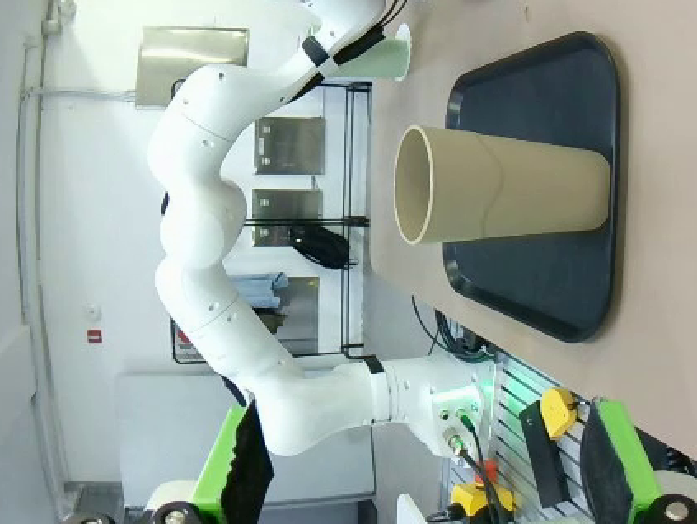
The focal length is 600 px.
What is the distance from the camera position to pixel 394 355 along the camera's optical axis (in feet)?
12.298

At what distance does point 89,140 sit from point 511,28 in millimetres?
3912

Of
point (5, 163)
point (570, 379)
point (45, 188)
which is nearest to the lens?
point (570, 379)

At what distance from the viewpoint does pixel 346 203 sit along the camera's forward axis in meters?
4.242

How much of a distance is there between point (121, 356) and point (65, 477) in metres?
1.122

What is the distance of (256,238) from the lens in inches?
160.97

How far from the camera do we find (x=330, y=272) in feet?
13.938

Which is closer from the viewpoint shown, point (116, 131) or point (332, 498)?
point (116, 131)

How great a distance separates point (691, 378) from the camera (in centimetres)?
35.3

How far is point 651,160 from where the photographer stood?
38.9 centimetres

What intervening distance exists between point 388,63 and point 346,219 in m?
3.283

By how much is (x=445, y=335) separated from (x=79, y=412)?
3.858m

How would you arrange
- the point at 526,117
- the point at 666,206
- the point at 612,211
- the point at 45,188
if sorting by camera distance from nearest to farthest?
the point at 666,206
the point at 612,211
the point at 526,117
the point at 45,188

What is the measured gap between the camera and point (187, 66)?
3.954 metres

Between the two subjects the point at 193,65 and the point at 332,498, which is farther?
the point at 332,498

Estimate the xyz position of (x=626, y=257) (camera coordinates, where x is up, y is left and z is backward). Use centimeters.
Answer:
(0.3, -21.1, -42.2)

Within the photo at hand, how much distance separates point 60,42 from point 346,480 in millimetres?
3930

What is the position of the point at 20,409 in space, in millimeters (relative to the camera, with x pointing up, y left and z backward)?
(-968, 2190, -3497)

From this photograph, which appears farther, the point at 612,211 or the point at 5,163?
the point at 5,163

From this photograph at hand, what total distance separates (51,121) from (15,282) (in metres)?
1.144

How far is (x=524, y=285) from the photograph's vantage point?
57.7 centimetres

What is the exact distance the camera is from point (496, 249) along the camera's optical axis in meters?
0.635

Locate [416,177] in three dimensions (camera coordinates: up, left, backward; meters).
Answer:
(0.066, -0.052, -0.462)
